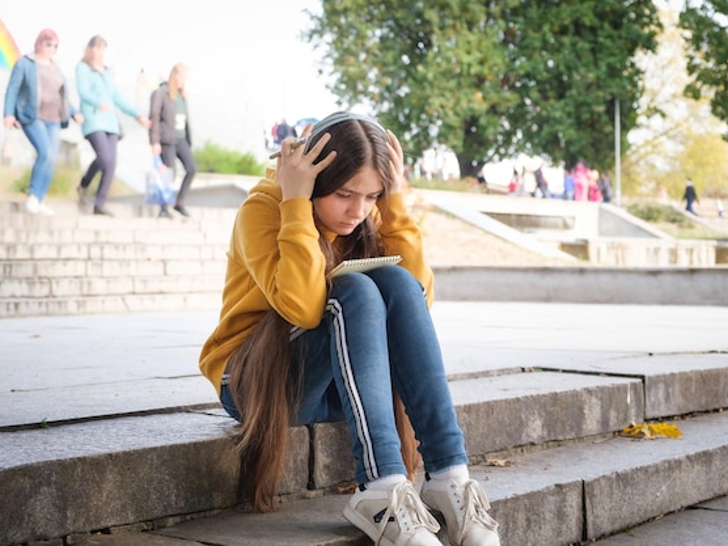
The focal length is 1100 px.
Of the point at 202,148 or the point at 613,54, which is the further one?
the point at 613,54

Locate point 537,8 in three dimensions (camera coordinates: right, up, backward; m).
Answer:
(5.37, 8.19, -33.91)

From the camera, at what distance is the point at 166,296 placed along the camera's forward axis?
38.7ft

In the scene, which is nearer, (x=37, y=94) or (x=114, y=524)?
(x=114, y=524)

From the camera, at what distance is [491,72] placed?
33023 millimetres

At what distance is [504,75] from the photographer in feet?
112

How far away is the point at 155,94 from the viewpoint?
15.1m

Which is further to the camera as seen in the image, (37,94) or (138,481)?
(37,94)

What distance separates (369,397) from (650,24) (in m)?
33.7

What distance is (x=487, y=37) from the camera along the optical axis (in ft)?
108

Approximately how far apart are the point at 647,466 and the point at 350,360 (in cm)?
135

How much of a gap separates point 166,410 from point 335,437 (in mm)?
570

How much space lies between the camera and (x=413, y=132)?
34.0 m

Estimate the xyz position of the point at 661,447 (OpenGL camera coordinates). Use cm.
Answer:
(111, -65, -406)

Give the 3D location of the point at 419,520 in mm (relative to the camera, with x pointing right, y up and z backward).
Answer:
(140, -624, -2766)

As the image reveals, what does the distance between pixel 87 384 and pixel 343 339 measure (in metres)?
1.71

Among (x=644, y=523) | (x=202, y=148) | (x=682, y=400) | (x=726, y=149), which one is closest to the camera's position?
(x=644, y=523)

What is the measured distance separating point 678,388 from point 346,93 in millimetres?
29797

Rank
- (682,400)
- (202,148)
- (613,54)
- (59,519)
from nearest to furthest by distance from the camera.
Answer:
1. (59,519)
2. (682,400)
3. (202,148)
4. (613,54)

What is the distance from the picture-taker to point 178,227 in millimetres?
14183

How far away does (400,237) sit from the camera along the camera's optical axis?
3366 mm

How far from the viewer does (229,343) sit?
3.17 metres

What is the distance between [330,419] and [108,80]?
1205 cm
